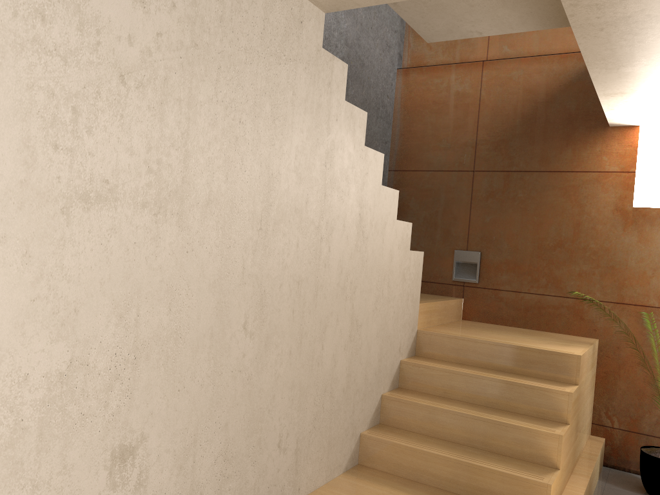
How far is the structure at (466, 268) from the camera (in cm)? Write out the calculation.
Edges: (467, 250), (465, 282)
Physical size ~ 26.7 cm
Size in pixels = sqrt((467 - 465)**2 + (282 - 250)**2) = 32 px
Focal length ~ 570 px
Distance = focal length * physical size / size in pixels = 570 * 26.7 / 32 = 475.6 cm
